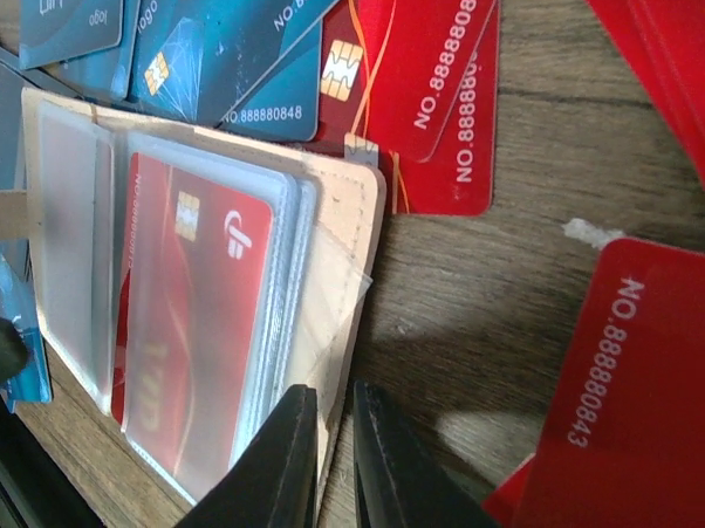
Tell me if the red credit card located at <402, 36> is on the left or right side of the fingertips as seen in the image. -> right
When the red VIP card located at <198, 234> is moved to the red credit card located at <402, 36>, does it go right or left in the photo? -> right
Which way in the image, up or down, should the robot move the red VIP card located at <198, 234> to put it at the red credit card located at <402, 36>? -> up
